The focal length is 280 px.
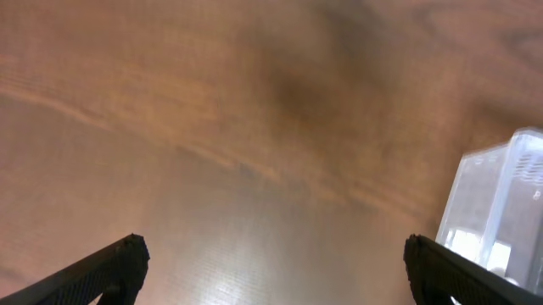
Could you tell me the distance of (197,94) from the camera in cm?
33.5

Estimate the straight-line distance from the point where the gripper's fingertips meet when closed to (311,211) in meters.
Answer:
0.22

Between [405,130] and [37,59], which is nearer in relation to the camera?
[405,130]

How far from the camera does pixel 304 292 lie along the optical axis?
300 mm

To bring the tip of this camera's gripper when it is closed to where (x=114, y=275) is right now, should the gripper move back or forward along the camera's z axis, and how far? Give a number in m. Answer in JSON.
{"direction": "back", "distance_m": 0.017}

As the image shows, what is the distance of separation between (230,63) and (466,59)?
288mm

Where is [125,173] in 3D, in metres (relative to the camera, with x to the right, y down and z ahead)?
(-0.175, 0.024, 0.324)

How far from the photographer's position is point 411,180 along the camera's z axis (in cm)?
31.4

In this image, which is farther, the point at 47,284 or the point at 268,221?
the point at 268,221

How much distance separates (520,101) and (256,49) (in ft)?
1.05

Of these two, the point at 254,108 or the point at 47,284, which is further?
the point at 254,108

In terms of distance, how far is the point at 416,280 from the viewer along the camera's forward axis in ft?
0.29

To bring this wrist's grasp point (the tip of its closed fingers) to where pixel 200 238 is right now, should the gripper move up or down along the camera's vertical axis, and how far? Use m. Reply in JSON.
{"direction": "down", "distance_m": 0.063}

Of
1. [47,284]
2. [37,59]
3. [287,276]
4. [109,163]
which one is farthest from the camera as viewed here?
[37,59]

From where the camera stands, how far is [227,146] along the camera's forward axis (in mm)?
325

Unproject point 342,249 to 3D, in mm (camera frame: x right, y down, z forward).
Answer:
(77, 108, 305)

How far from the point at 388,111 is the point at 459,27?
5.60 inches

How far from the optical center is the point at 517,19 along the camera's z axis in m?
0.34

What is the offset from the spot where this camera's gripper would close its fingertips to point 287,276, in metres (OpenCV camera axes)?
(0.016, 0.103, 0.207)

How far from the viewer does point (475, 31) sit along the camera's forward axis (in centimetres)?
33.6

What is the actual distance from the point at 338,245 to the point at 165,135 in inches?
9.31

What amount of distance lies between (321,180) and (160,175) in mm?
187

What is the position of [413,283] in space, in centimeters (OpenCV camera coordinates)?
(4.6, 4.3, 9.0)

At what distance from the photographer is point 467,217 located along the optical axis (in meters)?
0.30

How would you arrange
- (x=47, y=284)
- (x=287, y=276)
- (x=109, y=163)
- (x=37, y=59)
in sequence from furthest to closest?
(x=37, y=59)
(x=109, y=163)
(x=287, y=276)
(x=47, y=284)

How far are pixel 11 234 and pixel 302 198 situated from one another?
34.0 cm

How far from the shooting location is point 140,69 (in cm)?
34.2
